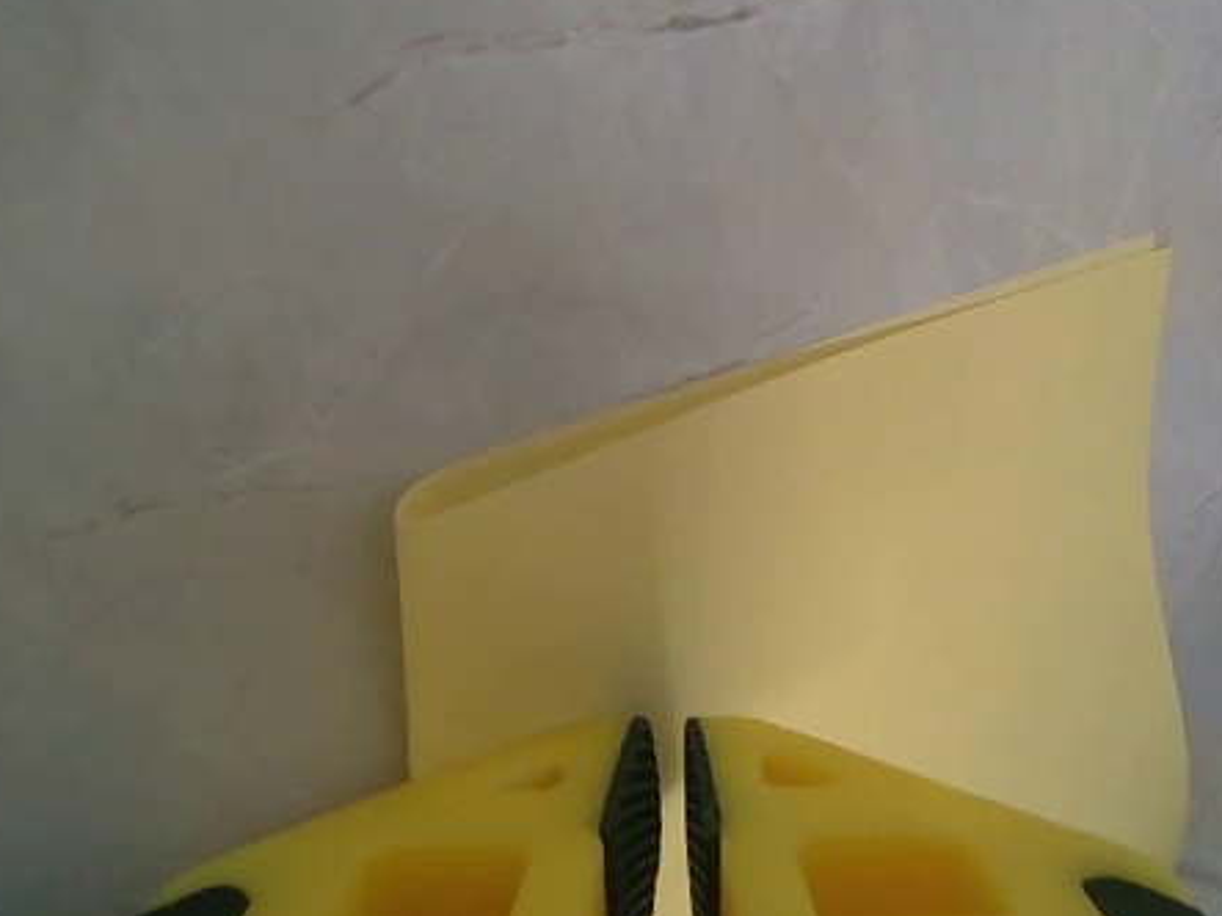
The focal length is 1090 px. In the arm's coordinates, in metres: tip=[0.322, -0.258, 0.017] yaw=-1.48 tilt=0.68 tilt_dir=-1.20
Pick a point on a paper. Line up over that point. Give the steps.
Paper: at (870, 539)
Going straight down, the gripper lands at: (658, 772)
Gap right in the image ≈ 0.027 m
Gap up in the image ≈ 0.014 m
Image right, in the arm's axes = (cos(yaw), sin(yaw)) = (cos(-1.48), sin(-1.48)) = (0.091, -0.996)
Image up, in the arm's axes = (-sin(yaw), cos(yaw)) = (0.996, 0.091)
Move = gap right × image right + gap up × image up = 0.027 × (0.091, -0.996) + 0.014 × (0.996, 0.091) = (0.016, -0.026) m
Goal = tip + move = (0.322, -0.258) + (0.016, -0.026) = (0.338, -0.284) m
Length of the move = √(0.016² + (-0.026)²) = 0.031 m
Lined up before the move (within 0.02 m)? 0.031 ≥ 0.02, so no
